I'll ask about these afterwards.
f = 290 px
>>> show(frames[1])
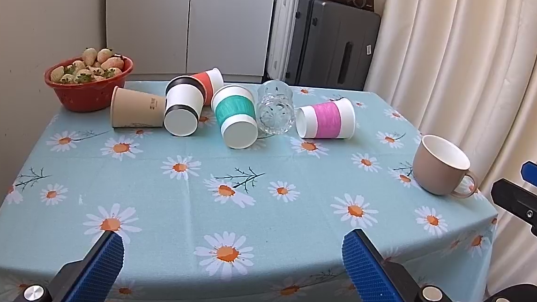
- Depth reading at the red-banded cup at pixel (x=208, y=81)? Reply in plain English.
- Around 529 millimeters.
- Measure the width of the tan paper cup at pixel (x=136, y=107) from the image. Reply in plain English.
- I'd put it at 60 millimeters.
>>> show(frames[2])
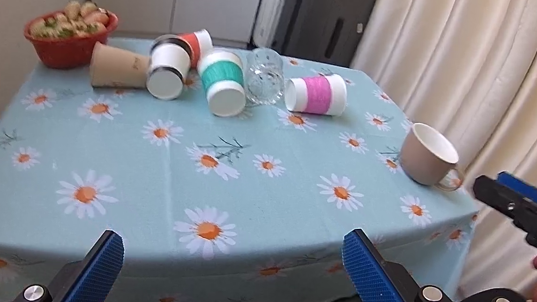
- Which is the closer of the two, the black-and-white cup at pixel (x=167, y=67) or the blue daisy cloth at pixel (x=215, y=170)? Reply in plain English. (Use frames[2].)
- The closer one is the blue daisy cloth.
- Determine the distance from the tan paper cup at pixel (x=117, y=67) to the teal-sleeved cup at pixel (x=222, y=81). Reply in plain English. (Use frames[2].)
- Best guess: 159 millimeters.
